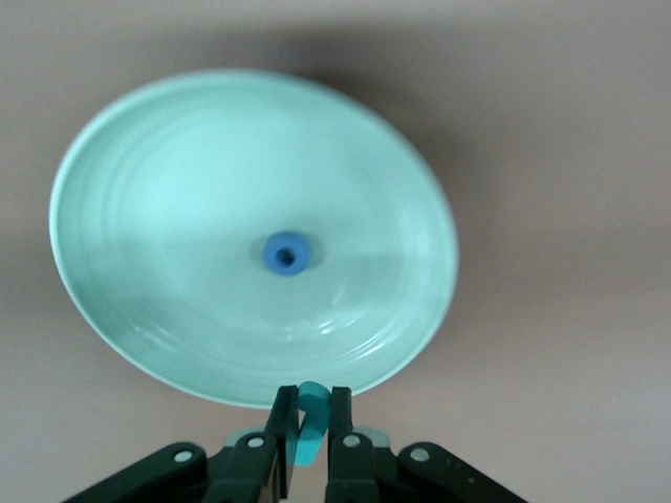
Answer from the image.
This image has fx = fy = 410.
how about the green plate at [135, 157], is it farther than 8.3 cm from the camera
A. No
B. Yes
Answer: B.
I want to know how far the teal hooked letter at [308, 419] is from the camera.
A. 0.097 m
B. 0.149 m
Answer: B.
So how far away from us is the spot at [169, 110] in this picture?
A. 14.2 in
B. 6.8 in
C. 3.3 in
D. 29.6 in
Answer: B.
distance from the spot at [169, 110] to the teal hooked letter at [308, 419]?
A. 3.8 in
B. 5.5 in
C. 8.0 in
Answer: B.
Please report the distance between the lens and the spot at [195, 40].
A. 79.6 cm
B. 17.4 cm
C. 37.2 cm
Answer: B.
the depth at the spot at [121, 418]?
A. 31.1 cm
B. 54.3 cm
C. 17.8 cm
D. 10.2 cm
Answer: A.
